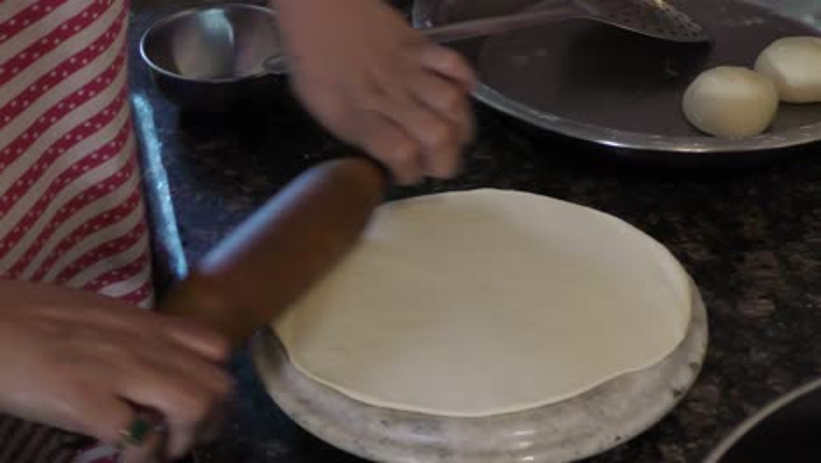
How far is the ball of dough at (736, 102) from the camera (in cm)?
86.6
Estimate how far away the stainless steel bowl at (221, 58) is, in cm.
93.5
